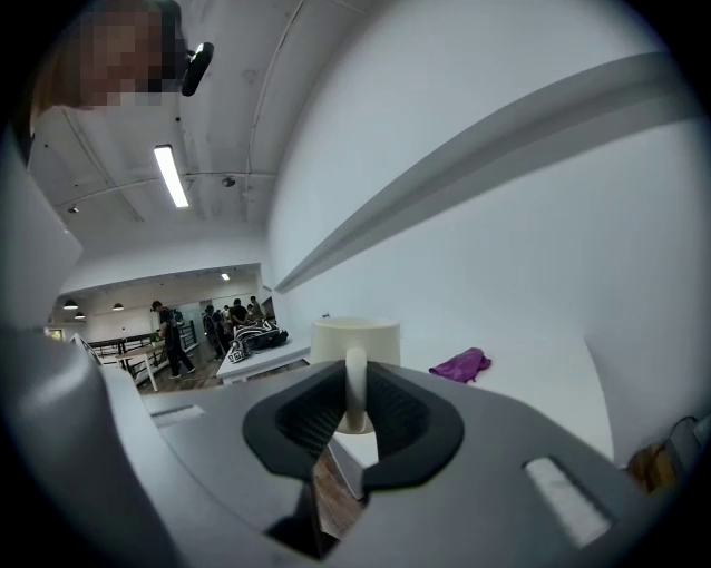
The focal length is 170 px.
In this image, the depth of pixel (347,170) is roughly 82.8 centimetres.
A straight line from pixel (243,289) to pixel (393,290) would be 476.4 centimetres long.
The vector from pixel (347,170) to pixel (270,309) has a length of 395.0 centimetres.
